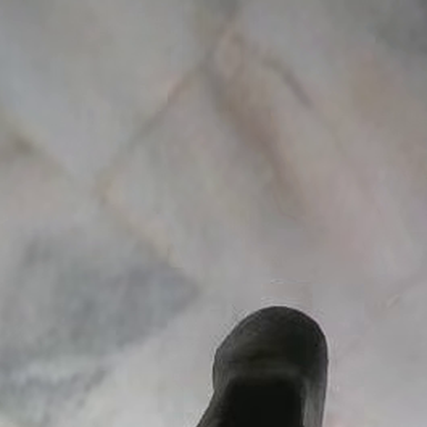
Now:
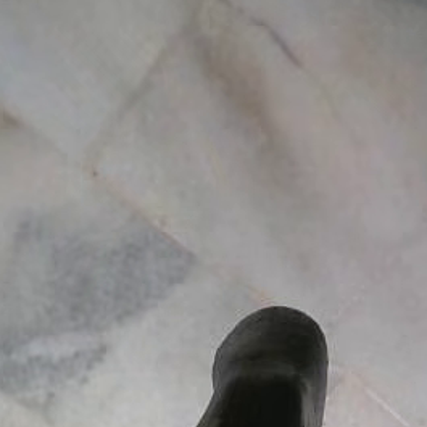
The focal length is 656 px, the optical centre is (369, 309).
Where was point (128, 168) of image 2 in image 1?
[136, 197]
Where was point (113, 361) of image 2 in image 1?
[111, 386]
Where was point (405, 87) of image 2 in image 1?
[413, 132]
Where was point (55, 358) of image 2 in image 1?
[54, 380]
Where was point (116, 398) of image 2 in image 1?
[112, 423]
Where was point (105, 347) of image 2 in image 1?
[104, 371]
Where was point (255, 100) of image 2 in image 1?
[265, 138]
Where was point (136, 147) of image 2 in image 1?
[146, 177]
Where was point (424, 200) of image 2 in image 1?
out of view
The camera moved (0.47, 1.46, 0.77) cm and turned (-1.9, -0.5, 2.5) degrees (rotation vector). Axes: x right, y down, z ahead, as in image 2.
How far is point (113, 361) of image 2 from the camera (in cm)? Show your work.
Match in image 1: (111, 386)
Lens distortion: small
Without the rotation = (111, 386) rotated by (1.9, 0.5, -2.5) degrees = (122, 375)
Disparity in y = 375 - 361 = 14 px
Pixels from centre = 375 - 309 = 66 px
Depth = (focal length × move down - pixels from centre × move ahead) / disparity = (656 × 1.46 - 66 × 0.77) / 14 = (957.76 - 50.82) / 14 = 906.94 / 14 = 64.8 cm
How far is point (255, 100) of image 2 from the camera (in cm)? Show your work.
Match in image 1: (265, 138)
Lens distortion: small
Without the rotation = (265, 138) rotated by (1.9, 0.5, -2.5) degrees = (262, 119)
Disparity in y = 119 - 100 = 19 px
Pixels from centre = 119 - 309 = -190 px
Depth = (focal length × move down - pixels from centre × move ahead) / disparity = (656 × 1.46 - (-190) × 0.77) / 19 = (957.76 - (-146.3)) / 19 = 1104.06 / 19 = 58.1 cm
